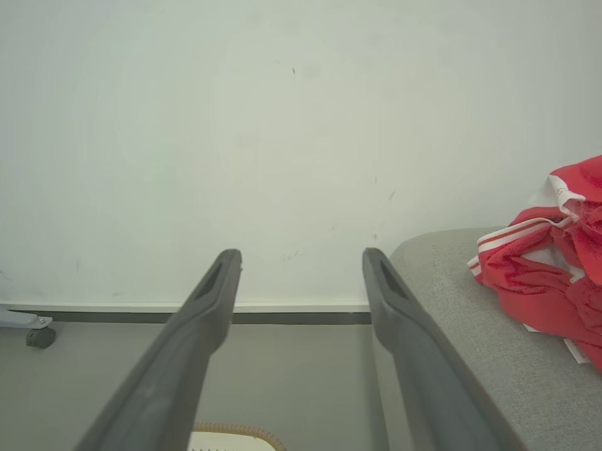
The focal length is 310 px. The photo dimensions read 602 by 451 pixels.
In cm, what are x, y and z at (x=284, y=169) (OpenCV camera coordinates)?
(-3.2, -11.4, 62.8)

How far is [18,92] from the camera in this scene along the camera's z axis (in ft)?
2.069

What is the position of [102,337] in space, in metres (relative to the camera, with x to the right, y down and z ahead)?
(-0.539, 0.305, 0.804)

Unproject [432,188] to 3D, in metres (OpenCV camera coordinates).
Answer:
(0.267, -0.076, 0.605)

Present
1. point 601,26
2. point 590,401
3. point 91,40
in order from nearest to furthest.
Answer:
point 590,401 < point 601,26 < point 91,40

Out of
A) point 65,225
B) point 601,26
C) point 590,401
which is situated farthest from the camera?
point 65,225

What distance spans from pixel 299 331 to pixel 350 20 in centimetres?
66.9

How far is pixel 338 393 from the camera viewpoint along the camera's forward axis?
23.63 inches

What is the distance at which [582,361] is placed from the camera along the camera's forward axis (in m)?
0.228

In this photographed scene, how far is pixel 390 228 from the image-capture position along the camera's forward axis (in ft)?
2.130

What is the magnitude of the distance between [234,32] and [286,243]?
1.354 ft

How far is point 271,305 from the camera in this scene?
763mm

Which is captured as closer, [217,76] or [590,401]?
[590,401]

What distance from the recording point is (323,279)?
72.0 cm

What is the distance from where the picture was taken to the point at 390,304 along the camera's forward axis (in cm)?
8.0

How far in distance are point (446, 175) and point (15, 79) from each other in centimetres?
89.2

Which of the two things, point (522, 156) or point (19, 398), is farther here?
point (19, 398)

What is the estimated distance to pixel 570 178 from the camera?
0.774ft

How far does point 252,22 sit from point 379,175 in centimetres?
35.1

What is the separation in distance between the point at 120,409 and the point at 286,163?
590 mm

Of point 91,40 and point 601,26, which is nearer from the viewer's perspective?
point 601,26

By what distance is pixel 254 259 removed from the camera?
72.2 cm

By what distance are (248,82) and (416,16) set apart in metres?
0.305
